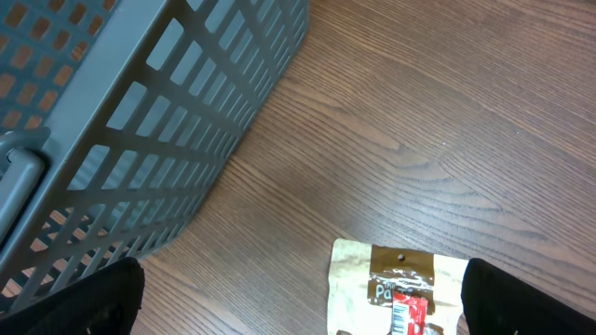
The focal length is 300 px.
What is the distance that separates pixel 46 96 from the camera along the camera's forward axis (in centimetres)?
31.7

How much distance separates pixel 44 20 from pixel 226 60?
8.07 inches

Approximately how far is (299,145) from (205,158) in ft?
0.424

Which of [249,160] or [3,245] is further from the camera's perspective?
[249,160]

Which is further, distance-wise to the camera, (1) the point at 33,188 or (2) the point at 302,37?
(2) the point at 302,37

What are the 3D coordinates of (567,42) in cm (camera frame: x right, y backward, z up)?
(31.6, -35.3, 14.9)

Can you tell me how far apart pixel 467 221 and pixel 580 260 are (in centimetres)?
12.4

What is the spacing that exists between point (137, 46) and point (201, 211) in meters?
0.286

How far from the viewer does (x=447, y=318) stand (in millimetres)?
316

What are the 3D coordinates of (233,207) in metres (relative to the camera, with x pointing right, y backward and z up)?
(-0.084, -0.383, -0.049)

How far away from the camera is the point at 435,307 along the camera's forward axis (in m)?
0.316

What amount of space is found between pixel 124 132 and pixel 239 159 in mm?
233

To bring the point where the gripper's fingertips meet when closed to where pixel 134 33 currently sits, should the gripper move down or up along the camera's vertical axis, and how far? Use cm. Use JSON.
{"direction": "up", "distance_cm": 9.1}

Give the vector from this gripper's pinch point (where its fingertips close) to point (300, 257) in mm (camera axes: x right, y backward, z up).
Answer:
(2, -272, -74)

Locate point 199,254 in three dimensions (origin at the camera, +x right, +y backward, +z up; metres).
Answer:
(-0.127, -0.383, -0.109)

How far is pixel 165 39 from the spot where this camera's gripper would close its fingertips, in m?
0.138

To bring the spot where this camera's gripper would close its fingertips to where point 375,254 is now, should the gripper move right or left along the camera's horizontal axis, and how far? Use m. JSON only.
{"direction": "right", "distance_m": 0.089}

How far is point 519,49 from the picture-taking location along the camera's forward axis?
359mm

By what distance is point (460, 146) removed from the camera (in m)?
0.357

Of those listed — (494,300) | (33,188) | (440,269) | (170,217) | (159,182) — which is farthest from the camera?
(170,217)

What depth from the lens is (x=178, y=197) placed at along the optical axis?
281 millimetres

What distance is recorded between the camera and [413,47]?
1.231ft

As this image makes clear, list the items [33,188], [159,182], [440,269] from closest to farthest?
1. [440,269]
2. [33,188]
3. [159,182]

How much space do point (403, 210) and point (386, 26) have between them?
23.2 centimetres

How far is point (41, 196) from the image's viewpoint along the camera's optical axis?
0.127m

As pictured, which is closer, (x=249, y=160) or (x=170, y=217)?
(x=170, y=217)

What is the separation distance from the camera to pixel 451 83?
36.5 cm
